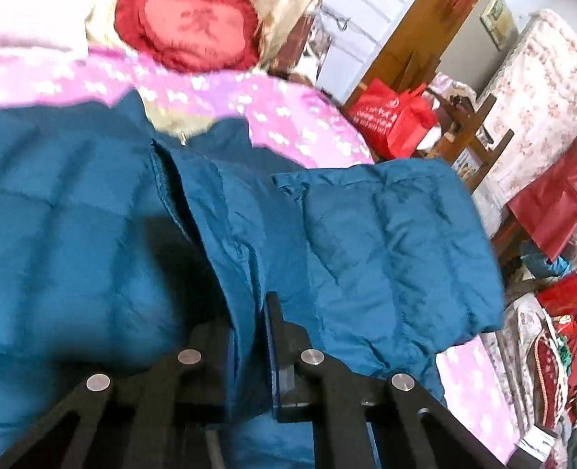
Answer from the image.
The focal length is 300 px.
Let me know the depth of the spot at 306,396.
The estimated depth of the spot at 306,396 from the camera is 6.9 centimeters.
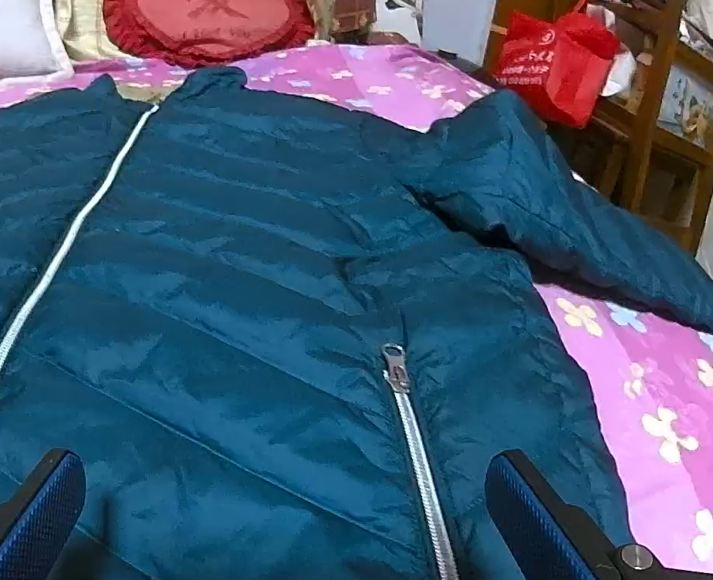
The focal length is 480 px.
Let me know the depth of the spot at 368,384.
The estimated depth of the spot at 368,384 from the camera is 19.6 centimeters.
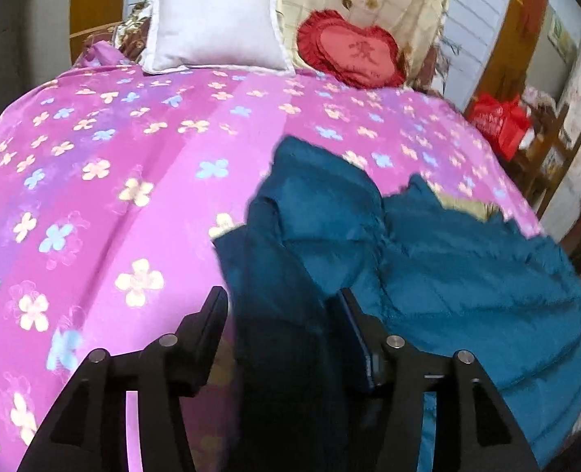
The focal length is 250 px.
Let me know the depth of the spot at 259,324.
The estimated depth of the spot at 259,324 from the camera is 11.2 centimeters.
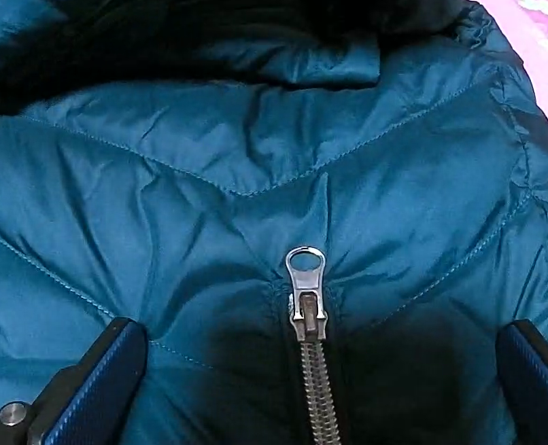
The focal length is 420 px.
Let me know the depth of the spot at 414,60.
The estimated depth of the spot at 414,60 from the camera is 14.3 centimeters.
